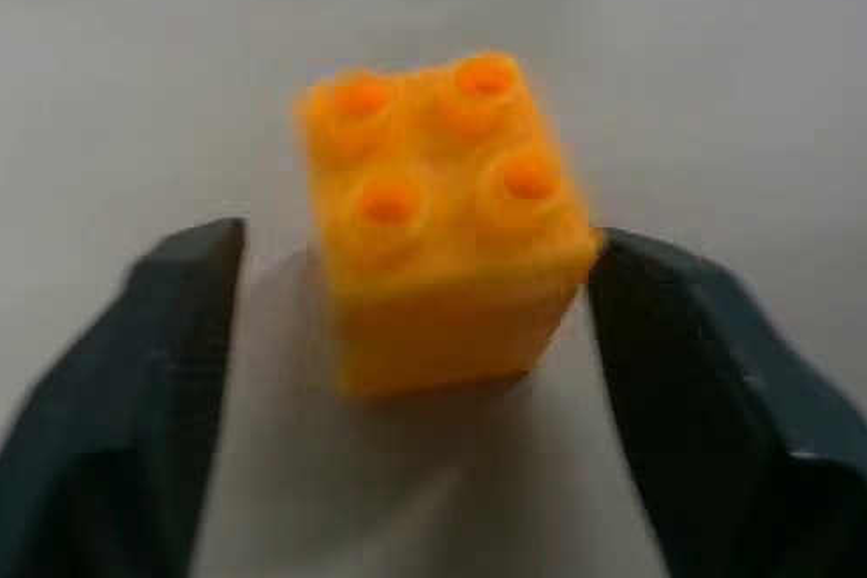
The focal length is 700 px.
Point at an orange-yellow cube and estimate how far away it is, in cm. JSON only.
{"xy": [459, 244], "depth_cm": 8.2}
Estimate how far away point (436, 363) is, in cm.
9.6
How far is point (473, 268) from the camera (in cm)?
8.0
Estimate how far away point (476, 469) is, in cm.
9.6
